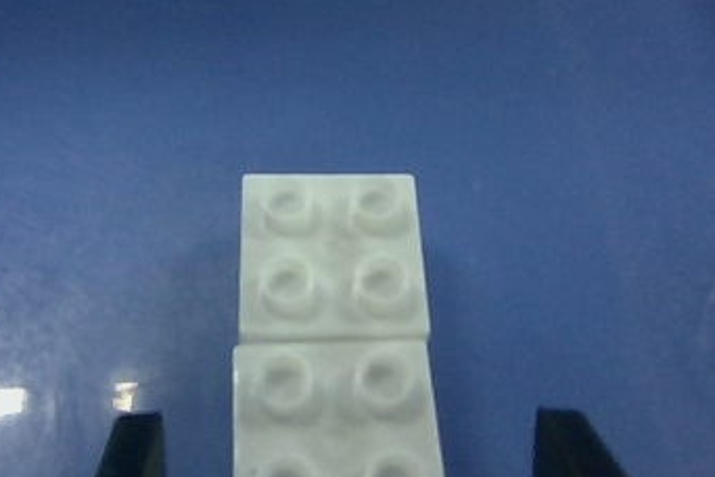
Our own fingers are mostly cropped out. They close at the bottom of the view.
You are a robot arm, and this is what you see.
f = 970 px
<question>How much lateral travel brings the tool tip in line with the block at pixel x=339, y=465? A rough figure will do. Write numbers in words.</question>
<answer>two millimetres left</answer>
